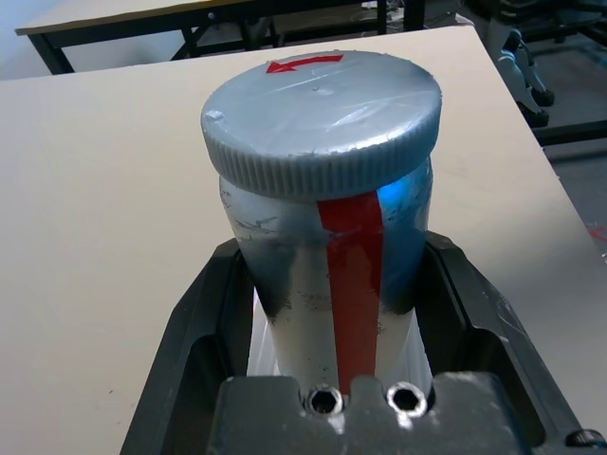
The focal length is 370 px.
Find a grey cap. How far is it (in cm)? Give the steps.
Location: (323, 125)
Edges: (206, 141), (439, 110)
Size in pixels = sqrt((439 - 206)^2 + (141 - 110)^2) = 235 px
Physical size ≈ 5.4 cm
Depth = focal length * physical size / size in pixels = 370 * 5.4 / 235 = 8.5 cm
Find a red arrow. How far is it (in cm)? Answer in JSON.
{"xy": [275, 66], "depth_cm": 11.0}
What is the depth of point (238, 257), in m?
0.116
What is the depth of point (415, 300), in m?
0.125
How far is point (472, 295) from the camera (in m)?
0.094
